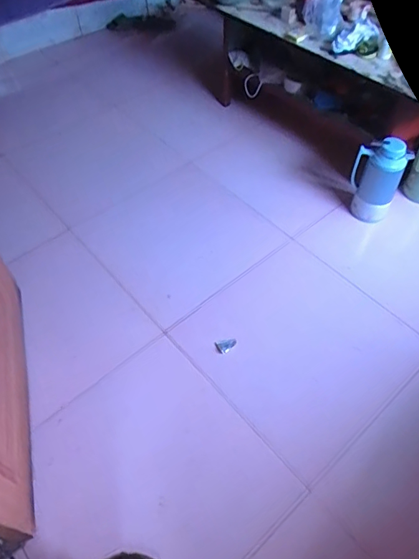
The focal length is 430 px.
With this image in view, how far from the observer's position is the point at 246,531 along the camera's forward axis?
3.431 feet

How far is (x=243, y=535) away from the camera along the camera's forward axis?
41.02 inches

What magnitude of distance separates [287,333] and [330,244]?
0.48 m

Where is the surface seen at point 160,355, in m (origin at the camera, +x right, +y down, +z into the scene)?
(-0.150, 0.231, 1.329)

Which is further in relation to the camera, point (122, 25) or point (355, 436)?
point (122, 25)

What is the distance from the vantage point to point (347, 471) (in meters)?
1.10

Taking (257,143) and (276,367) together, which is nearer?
(276,367)

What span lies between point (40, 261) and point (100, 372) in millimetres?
502

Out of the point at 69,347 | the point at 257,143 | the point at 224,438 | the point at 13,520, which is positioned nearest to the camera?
the point at 13,520

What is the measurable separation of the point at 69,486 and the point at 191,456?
12.45 inches

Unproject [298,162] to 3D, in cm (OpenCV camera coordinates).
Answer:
(37.7, -49.3, 180.4)

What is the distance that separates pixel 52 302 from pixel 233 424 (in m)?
0.71

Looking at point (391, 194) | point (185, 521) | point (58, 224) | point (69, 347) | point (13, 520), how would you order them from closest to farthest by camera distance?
point (13, 520) → point (185, 521) → point (69, 347) → point (391, 194) → point (58, 224)

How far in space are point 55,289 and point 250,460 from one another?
847 millimetres

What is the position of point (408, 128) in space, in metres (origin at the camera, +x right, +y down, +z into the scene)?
(0.681, -0.516, 1.462)

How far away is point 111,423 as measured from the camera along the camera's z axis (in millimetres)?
1210

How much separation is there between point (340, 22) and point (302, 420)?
1.25 metres

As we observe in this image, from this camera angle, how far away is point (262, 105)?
70.04 inches

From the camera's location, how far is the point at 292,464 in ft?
3.69

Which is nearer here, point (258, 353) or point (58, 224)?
point (258, 353)

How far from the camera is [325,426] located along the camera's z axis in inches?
46.41

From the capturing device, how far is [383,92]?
145.1cm

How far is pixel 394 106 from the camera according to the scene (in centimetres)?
145.1
